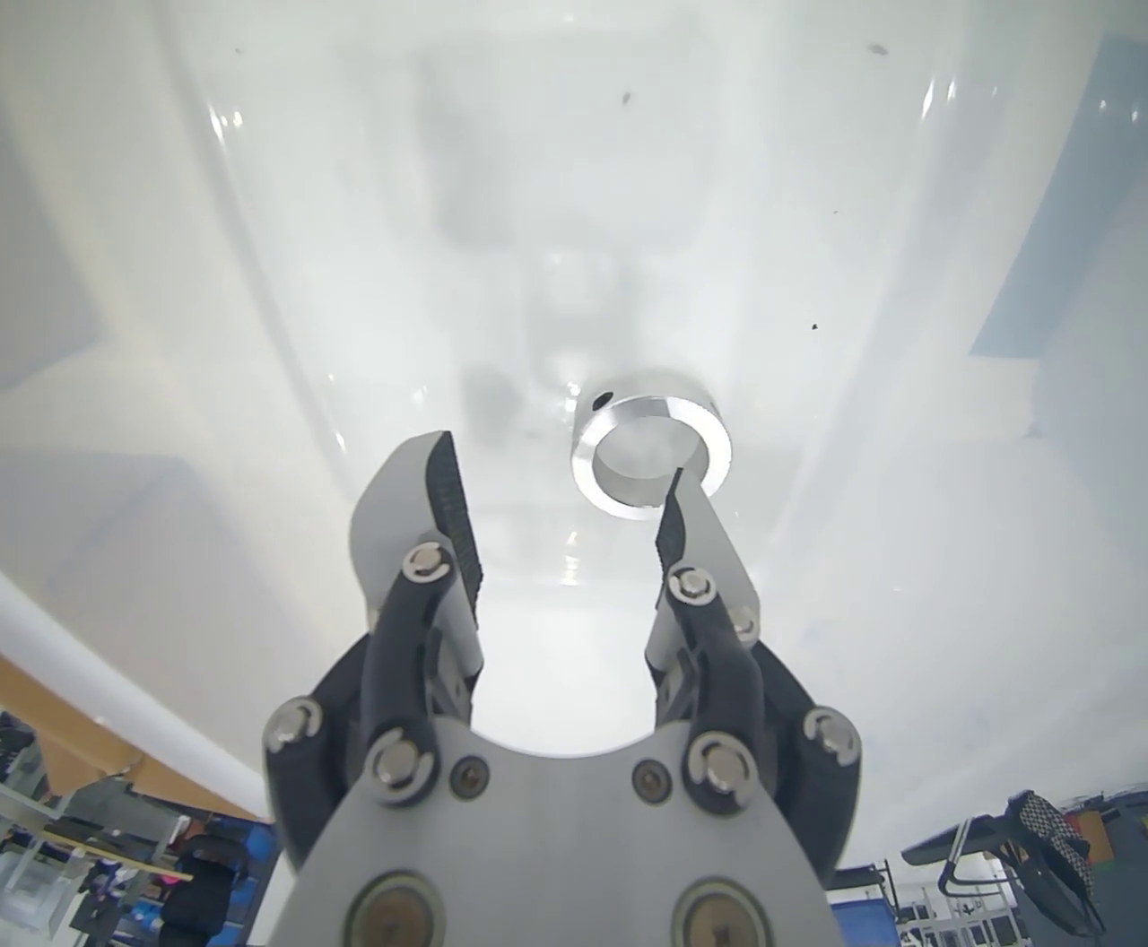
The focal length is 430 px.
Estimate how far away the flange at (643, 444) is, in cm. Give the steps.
True span ≈ 4.9 cm
Edges: (572, 470), (720, 417)
Span in pixels = √((720 - 572)² + (470 - 417)²) = 157 px
Distance = focal length × true span / span in pixels = 430 × 4.9 / 157 = 13.4 cm
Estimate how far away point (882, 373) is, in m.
0.124
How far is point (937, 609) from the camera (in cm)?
19.4
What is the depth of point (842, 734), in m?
0.068
